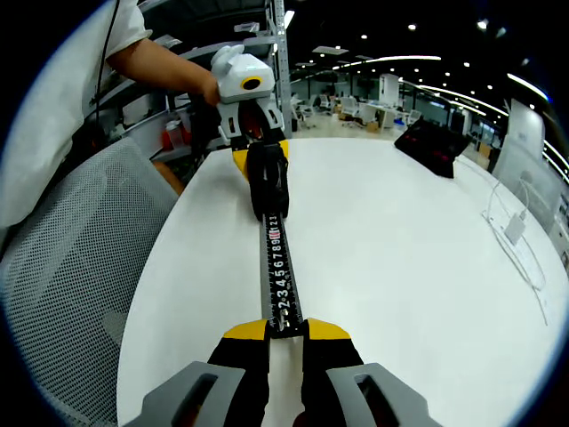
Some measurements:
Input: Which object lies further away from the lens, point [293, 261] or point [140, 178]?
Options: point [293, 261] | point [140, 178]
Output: point [140, 178]
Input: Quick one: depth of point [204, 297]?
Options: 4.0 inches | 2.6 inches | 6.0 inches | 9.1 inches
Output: 6.0 inches
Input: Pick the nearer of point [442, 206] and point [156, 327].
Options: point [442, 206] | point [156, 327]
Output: point [156, 327]
